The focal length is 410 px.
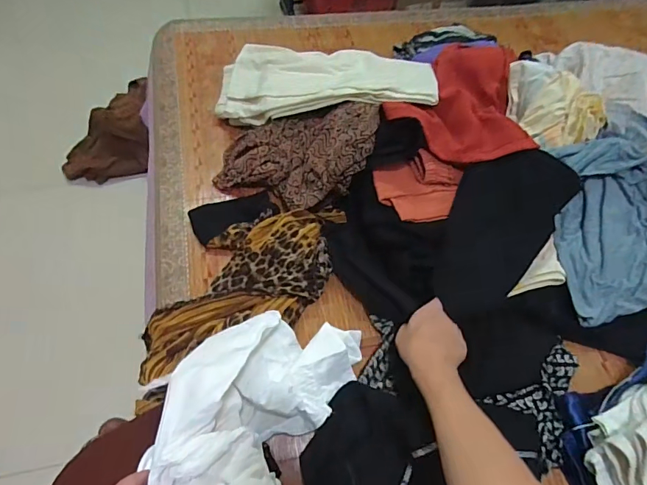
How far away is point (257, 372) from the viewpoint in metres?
0.528

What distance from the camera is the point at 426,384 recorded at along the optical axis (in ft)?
1.546

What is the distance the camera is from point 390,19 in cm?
109.0

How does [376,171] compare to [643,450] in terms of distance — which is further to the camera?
[376,171]

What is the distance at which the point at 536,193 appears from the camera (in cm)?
66.0

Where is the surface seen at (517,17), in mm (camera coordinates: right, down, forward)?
(517, -605, 1123)

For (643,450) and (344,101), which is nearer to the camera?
(643,450)

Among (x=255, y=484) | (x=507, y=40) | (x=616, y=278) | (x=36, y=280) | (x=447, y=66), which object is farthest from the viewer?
(x=36, y=280)

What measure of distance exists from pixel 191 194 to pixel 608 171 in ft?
2.275

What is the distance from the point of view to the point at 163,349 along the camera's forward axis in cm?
58.5

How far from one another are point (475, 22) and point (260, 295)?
98.2cm

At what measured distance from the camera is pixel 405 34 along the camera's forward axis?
106.0 centimetres

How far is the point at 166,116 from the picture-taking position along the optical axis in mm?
842

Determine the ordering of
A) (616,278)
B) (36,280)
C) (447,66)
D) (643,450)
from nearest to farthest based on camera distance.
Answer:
1. (643,450)
2. (616,278)
3. (447,66)
4. (36,280)

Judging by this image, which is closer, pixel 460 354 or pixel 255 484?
pixel 255 484

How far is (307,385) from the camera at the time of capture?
0.550 m

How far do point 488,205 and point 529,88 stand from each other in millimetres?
229

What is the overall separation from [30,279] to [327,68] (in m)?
1.656

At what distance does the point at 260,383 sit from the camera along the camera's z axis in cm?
52.2

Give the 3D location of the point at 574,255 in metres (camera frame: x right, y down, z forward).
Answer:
(0.393, 0.021, 0.660)

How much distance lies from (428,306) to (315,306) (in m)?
0.181

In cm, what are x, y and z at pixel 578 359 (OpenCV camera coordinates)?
(38.3, 17.6, 63.1)

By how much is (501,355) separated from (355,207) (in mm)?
320
